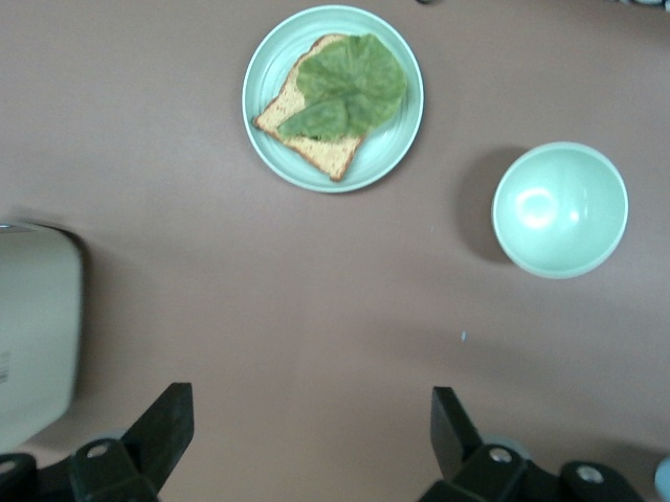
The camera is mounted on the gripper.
Operator: How much distance separates the camera from the pale green bowl at pixel (561,209) (inches)?
Robot: From the lens, the pale green bowl at pixel (561,209) is about 17.6 inches away.
Operator: How far does the plate at pixel (268,75) lie from the point of view of this shot (inches)?
Robot: Seen from the camera, the plate at pixel (268,75) lies at a depth of 18.0 inches.
Operator: I want to know how far the point at (618,18) is from the camera. Use inches.
Robot: The camera depth at the point at (618,18) is 17.3 inches.
